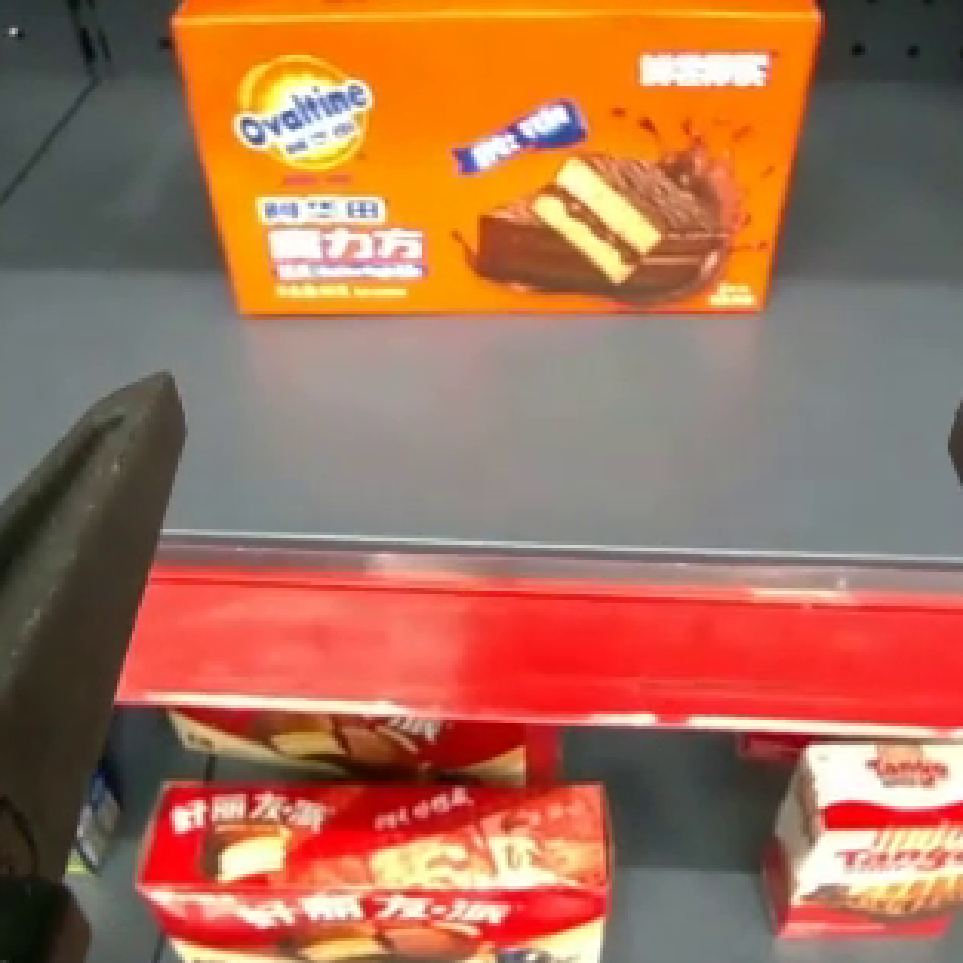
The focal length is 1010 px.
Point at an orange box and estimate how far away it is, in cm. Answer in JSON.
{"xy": [496, 136], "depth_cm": 28.0}
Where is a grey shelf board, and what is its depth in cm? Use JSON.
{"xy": [681, 438], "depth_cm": 28.1}
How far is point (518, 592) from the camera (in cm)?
25.0
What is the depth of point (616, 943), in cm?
55.6
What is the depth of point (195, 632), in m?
0.27
